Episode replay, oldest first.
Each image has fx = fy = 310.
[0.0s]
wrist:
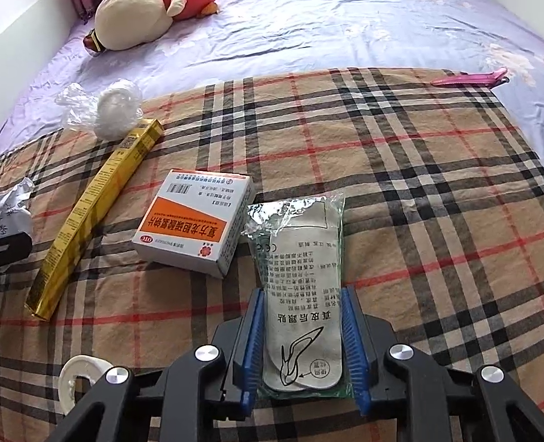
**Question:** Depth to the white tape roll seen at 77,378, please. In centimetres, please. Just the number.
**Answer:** 11.6

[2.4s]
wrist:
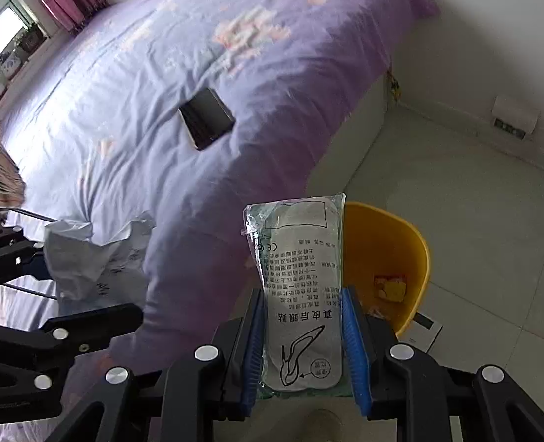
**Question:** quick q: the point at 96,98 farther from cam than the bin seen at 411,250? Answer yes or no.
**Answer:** Yes.

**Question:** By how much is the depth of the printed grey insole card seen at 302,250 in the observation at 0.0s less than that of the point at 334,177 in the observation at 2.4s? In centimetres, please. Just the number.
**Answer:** 66.4

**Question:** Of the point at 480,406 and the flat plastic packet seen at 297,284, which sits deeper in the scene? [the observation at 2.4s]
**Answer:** flat plastic packet seen at 297,284

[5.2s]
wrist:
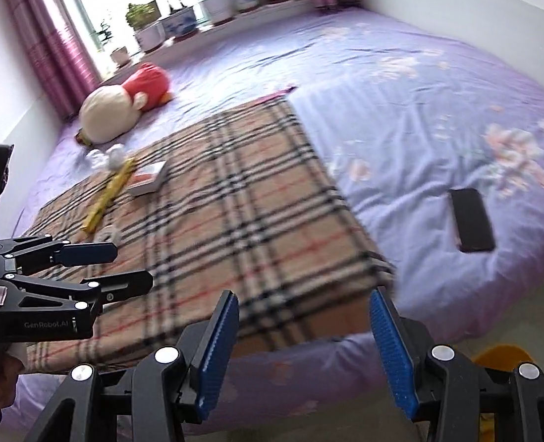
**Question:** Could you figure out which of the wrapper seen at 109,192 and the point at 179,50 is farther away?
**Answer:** point at 179,50

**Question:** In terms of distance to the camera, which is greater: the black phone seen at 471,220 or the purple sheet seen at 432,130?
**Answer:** purple sheet

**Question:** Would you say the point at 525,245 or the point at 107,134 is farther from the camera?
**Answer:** point at 107,134

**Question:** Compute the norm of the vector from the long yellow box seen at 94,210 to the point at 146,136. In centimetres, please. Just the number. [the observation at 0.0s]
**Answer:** 6.4

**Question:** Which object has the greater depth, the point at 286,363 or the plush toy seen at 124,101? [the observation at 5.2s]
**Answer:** plush toy seen at 124,101

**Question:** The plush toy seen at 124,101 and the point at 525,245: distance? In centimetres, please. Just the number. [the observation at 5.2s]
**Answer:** 152.5

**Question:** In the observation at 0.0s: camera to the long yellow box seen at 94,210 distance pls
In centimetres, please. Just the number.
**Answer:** 17.0

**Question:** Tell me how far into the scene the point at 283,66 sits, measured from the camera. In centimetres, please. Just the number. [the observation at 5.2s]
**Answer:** 124.5

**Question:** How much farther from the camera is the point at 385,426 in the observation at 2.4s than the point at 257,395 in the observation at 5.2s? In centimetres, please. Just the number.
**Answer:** 14.9

